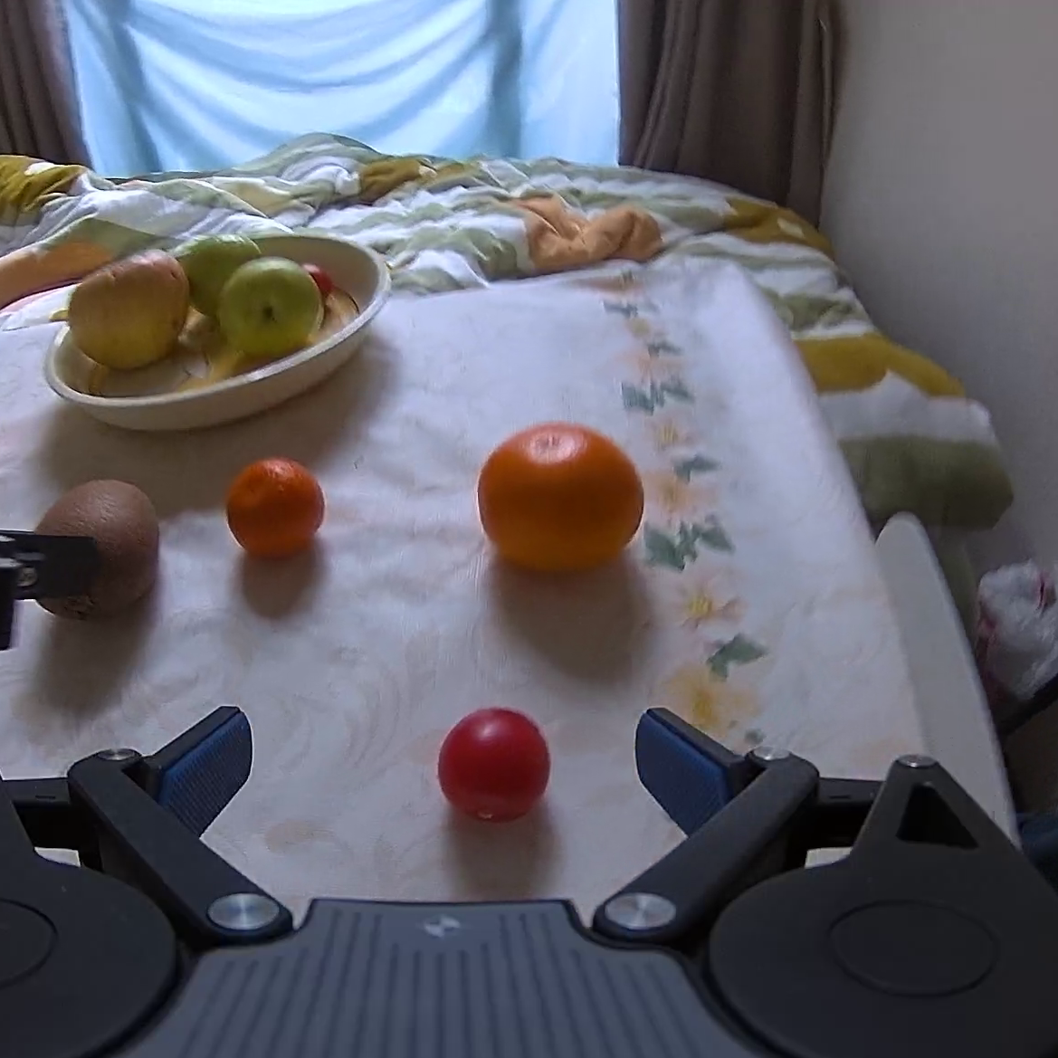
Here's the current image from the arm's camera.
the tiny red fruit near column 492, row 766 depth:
6.7 inches
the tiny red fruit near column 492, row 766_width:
1.2 inches
